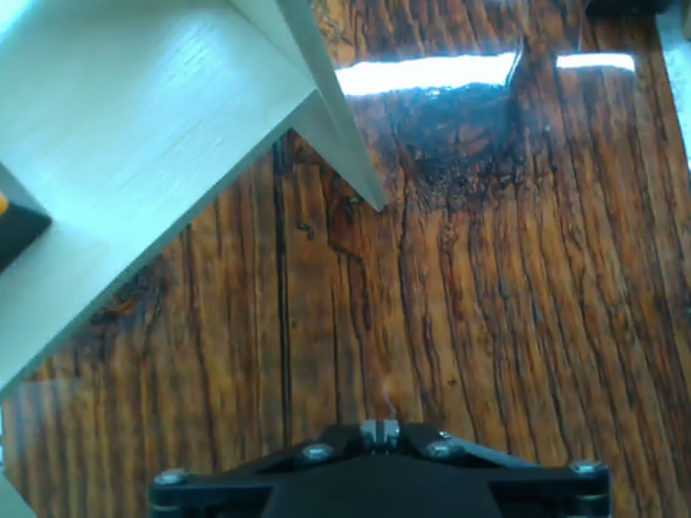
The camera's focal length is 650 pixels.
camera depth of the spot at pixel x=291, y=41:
27 centimetres
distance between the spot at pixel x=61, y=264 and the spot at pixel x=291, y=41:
15 centimetres
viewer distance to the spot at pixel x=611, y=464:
50 centimetres
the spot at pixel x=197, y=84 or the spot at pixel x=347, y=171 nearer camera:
The spot at pixel x=197, y=84
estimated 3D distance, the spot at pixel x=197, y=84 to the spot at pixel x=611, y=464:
41 centimetres
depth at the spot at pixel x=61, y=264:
31 centimetres
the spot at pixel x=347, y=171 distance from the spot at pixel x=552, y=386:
24 centimetres
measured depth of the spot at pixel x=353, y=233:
56 centimetres
